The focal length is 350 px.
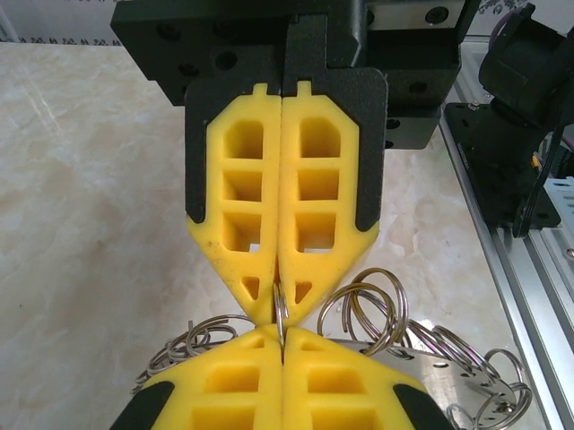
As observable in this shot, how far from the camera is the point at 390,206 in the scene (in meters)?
0.361

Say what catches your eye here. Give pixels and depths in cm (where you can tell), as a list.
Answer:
- desk [90,178]: 38.3 cm
- keyring [401,311]

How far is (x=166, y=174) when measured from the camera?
388 mm

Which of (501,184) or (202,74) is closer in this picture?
(202,74)

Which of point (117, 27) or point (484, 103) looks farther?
point (484, 103)

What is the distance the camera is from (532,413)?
244mm

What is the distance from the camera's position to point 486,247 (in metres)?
0.330

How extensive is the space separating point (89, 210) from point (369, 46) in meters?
0.332

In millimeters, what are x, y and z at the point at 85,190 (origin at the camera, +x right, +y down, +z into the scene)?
(-208, -29, 373)

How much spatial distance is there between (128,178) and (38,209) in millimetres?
92

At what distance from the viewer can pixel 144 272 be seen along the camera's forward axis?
312 mm

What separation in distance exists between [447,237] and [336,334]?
0.488 feet

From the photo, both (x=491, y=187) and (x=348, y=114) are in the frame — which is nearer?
(x=348, y=114)

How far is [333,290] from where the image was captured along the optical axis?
0.314ft

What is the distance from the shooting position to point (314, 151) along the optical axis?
10.0 centimetres

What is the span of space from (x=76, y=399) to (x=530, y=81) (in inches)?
17.16

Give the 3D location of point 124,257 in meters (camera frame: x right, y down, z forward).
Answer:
(-0.143, 0.036, 0.321)

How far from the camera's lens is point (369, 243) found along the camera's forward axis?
0.090 m
